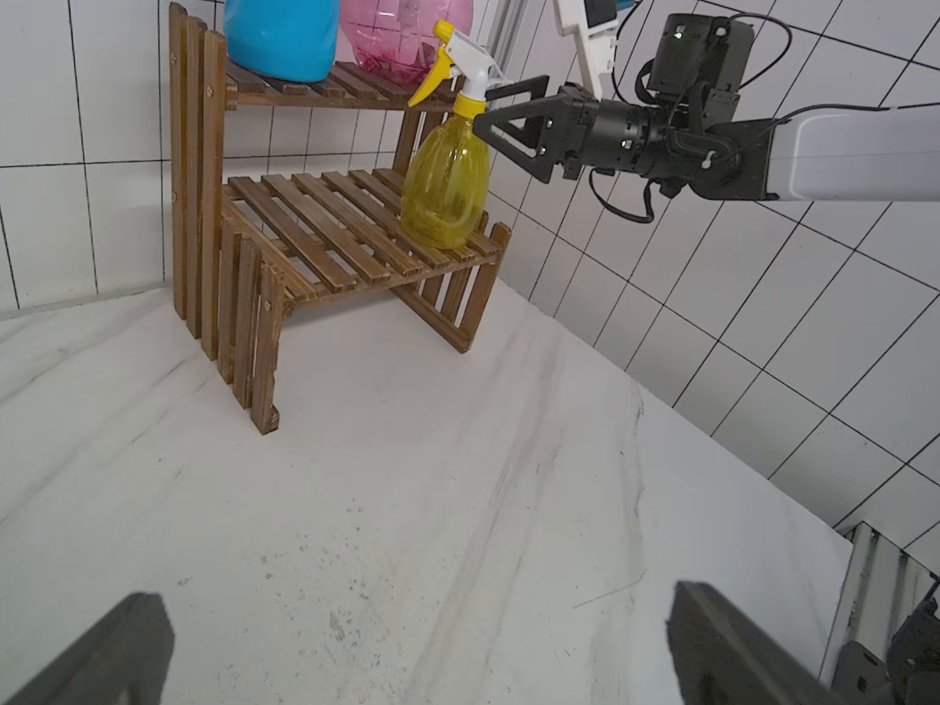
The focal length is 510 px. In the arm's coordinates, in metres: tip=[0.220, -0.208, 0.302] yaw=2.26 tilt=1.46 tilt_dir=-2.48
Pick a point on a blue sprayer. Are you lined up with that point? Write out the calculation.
Blue sprayer: pixel (283, 0)
Where the gripper would land, going straight down: below the image
Error right in the image: about -0.102 m
Error up in the image: about 0.408 m
Image right, in the arm's axes = (cos(yaw), sin(yaw)) = (cos(2.26), sin(2.26)) = (-0.636, 0.772)
Image up, in the arm's axes = (-sin(yaw), cos(yaw)) = (-0.772, -0.636)
Move = error right * image right + error up * image up = -0.102 * (-0.636, 0.772) + 0.408 * (-0.772, -0.636) = (-0.250, -0.338) m
Target = tip + move = (0.220, -0.208) + (-0.250, -0.338) = (-0.030, -0.546) m
Distance to move = sqrt((-0.250)^2 + (-0.338)^2) = 0.420 m
Lined up (within 0.02 m)? 0.420 >= 0.02, so no
